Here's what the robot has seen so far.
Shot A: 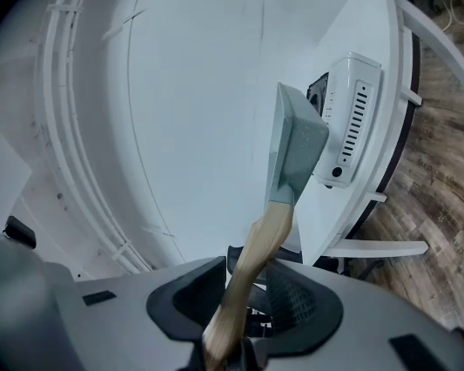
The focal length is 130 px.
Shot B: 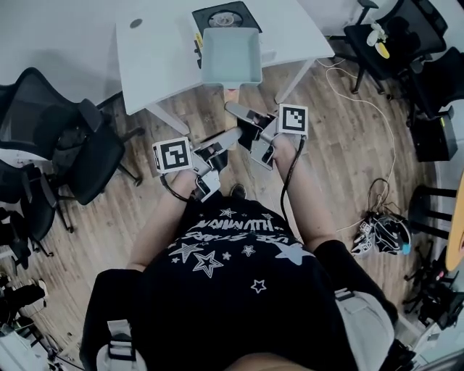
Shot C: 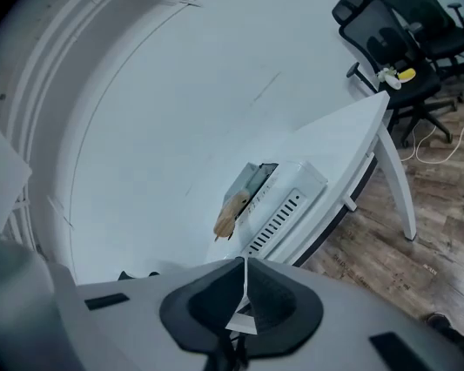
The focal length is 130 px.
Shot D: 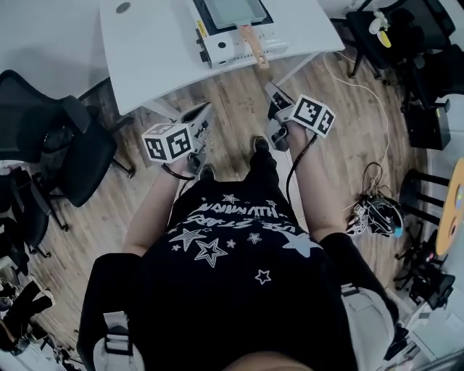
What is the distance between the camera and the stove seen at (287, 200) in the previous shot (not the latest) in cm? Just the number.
21.5
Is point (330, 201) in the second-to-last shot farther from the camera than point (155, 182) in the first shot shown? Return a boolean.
False
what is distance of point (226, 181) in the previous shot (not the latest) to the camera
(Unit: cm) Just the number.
83.0
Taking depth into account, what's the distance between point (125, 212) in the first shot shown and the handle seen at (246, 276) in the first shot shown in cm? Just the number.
258.6
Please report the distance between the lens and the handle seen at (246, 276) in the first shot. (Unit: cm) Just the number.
9.7
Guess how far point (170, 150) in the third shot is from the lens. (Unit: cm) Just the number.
80.8
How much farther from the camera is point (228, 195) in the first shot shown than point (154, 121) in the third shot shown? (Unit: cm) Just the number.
34.1
